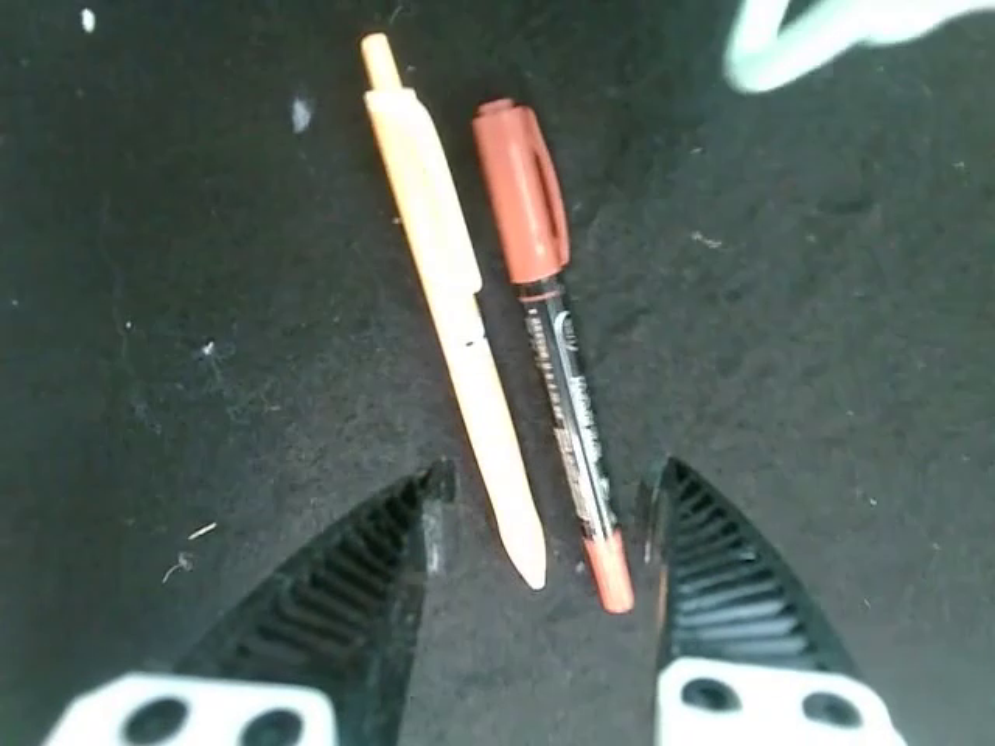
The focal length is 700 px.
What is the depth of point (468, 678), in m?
0.218
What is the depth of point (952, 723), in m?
0.251
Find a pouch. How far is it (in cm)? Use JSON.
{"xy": [823, 33], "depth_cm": 17.8}
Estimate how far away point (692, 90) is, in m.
0.178
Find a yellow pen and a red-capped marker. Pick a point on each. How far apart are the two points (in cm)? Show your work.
Yellow pen: pixel (451, 296), depth: about 17.6 cm
Red-capped marker: pixel (552, 356), depth: about 18.8 cm
Offset in the image plane: about 3.0 cm
Depth offset = 18.8 - 17.6 = 1.2 cm
Straight-line distance = sqrt(offset in the image plane^2 + depth offset^2) = sqrt(3.0^2 + 1.2^2) = 3.2 cm
